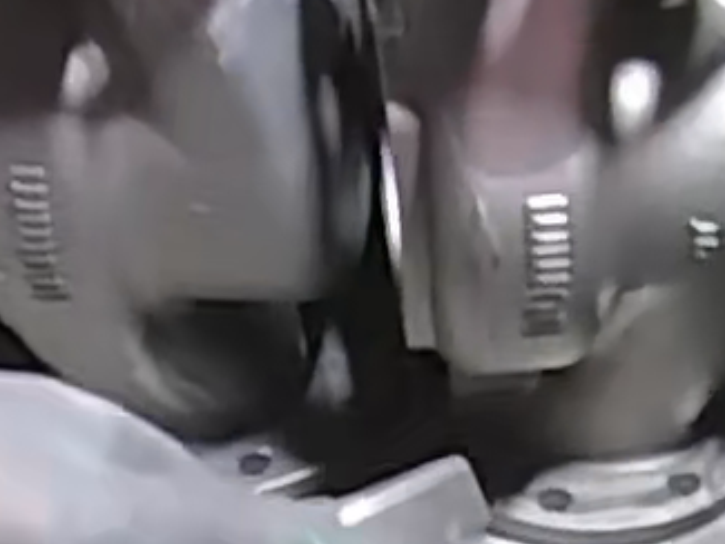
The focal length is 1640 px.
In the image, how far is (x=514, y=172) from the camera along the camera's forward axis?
28.09 inches

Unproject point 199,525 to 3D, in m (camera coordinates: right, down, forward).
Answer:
(-0.028, 0.044, 0.285)

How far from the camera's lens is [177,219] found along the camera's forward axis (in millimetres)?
823

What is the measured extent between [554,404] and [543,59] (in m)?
0.218

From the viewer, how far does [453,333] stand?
2.538 feet

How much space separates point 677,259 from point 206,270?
0.243m

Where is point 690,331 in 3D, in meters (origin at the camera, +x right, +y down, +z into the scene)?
(0.166, 0.030, 0.821)

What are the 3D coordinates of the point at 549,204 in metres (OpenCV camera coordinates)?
(0.082, -0.030, 0.715)

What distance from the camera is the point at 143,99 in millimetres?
788

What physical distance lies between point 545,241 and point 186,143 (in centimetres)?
17.7

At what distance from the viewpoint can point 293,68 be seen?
2.494 ft

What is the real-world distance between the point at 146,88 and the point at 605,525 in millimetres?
323

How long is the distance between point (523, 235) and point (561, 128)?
0.053 m

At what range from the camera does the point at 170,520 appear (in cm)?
28.4

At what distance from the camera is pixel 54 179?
0.796m

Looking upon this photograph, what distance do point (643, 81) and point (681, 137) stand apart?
31 mm

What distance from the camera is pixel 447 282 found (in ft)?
2.483

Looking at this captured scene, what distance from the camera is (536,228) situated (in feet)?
2.367
